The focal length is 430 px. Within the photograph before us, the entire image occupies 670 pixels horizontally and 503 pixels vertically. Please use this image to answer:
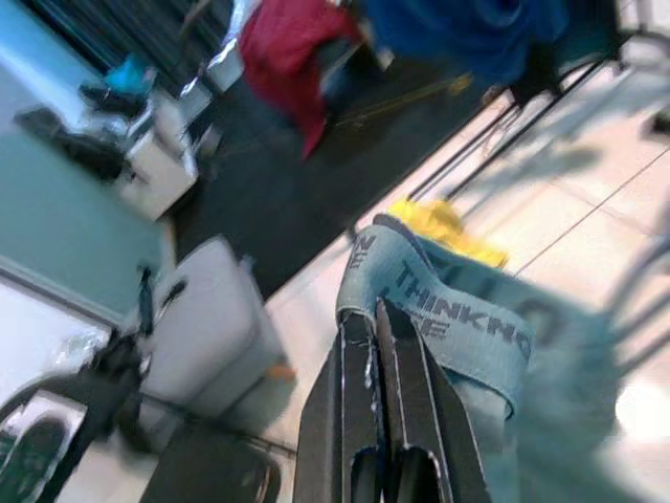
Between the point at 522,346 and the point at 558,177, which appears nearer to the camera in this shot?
the point at 522,346

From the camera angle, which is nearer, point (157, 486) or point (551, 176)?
point (157, 486)

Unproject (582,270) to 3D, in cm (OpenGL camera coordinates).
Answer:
(55.5, -4.4, -95.5)

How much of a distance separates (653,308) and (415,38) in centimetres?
82.0

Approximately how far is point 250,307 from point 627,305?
0.860 metres

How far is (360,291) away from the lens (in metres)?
0.109

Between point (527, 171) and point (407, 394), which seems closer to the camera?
point (407, 394)

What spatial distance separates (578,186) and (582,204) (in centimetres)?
6.4

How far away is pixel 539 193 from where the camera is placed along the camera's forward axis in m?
1.132

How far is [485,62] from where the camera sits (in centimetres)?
105.3

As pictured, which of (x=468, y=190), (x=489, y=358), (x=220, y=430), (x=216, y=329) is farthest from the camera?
(x=468, y=190)

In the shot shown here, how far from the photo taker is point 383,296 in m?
0.119

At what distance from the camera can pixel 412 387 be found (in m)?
0.077

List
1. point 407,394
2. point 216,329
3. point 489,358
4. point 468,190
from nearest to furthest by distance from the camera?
point 407,394 < point 489,358 < point 216,329 < point 468,190

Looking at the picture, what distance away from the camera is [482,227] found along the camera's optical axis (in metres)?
1.163

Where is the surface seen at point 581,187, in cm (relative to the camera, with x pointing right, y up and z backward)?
(62.5, 16.6, -108.0)

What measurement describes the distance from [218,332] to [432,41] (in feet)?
2.956

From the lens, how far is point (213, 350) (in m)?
1.006

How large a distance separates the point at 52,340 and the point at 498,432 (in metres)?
1.319

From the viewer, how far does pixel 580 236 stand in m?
1.005

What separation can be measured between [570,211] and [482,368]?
3.578 feet

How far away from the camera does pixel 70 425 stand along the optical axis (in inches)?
30.14

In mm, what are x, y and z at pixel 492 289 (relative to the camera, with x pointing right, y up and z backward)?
(60, -15, -163)
